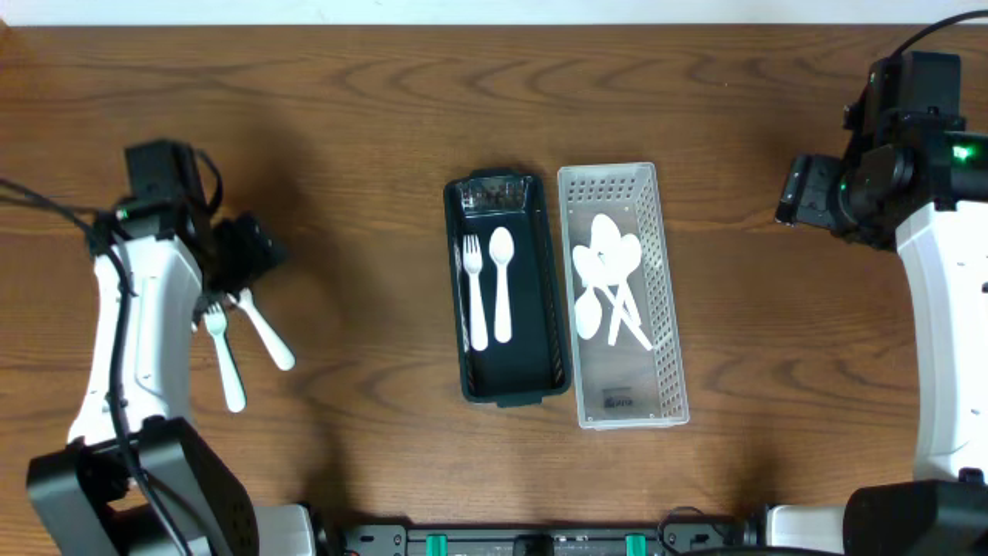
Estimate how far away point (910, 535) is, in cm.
41.3
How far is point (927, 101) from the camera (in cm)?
52.1
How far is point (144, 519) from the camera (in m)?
0.45
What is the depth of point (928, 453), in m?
0.43
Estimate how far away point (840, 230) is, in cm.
64.5
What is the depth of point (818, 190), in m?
0.65
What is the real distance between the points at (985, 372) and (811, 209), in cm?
26.2
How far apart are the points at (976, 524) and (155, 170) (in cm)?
65.6
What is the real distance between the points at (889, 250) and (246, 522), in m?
0.60
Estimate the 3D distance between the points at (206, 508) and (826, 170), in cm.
58.0
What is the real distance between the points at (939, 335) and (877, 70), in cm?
23.2
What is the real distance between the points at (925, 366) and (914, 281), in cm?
5.9
